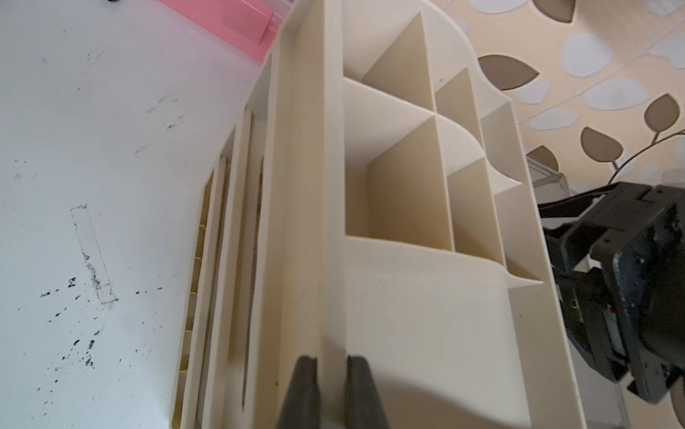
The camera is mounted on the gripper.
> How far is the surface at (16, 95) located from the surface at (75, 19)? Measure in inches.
3.9
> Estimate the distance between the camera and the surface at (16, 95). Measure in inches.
11.9
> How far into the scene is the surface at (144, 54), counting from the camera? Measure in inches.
14.6
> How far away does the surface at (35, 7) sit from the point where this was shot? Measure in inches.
12.8
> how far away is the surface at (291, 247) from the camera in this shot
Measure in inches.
4.8
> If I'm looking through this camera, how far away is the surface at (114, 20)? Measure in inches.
14.3
